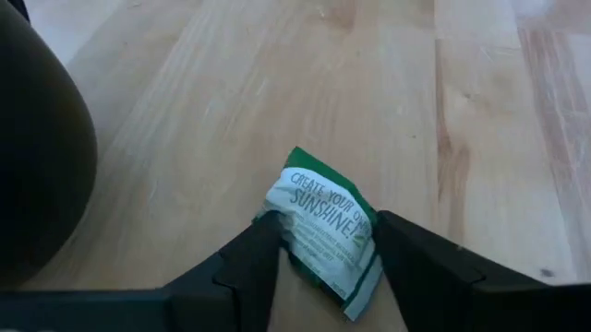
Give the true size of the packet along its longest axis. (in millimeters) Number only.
49
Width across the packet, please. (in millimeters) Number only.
33
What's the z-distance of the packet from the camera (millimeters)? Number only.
103
